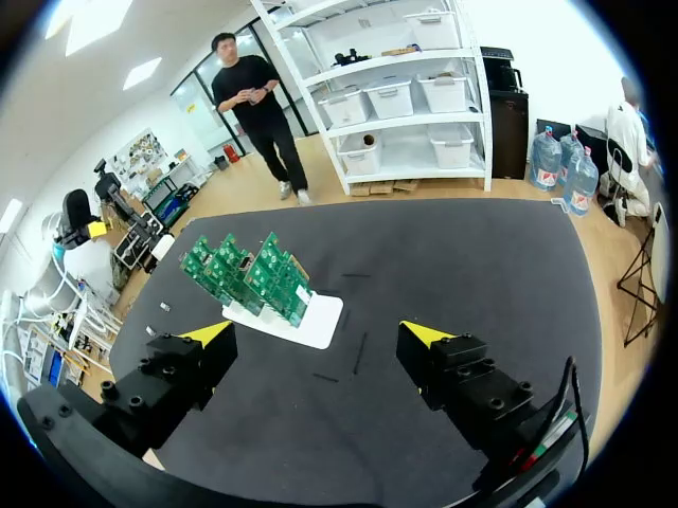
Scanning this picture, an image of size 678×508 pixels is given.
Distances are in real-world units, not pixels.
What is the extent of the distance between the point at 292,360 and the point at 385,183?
1.608 metres

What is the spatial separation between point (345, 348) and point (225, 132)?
4.897 m

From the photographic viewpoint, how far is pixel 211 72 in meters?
2.725

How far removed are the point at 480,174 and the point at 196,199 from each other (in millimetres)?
4122

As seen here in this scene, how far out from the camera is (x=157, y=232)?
2.709 metres

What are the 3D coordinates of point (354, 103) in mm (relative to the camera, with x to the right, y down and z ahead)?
(188, -907, 1198)

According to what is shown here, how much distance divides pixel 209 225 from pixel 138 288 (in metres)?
2.604

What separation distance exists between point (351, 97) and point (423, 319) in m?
1.374

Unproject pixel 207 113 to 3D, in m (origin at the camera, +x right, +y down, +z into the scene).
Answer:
(-2.424, -2.746, 3.557)

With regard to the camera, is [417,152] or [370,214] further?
[417,152]

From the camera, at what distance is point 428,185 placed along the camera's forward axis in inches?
61.13

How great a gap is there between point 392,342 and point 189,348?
0.240m

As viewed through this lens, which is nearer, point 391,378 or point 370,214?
point 391,378

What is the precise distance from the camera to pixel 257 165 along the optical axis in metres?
3.286

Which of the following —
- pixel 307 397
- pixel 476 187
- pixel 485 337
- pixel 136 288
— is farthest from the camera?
pixel 136 288

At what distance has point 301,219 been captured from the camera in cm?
49.5

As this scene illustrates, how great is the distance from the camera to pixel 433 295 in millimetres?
268

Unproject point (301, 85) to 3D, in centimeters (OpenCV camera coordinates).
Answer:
(-15.1, -105.5, 118.0)

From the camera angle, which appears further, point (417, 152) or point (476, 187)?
point (417, 152)

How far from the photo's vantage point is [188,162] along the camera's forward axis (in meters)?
3.907

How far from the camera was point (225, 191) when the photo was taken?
10.270 feet

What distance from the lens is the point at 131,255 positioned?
2406 mm

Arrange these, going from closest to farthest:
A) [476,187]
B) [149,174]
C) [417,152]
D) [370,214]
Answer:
[370,214] → [476,187] → [417,152] → [149,174]
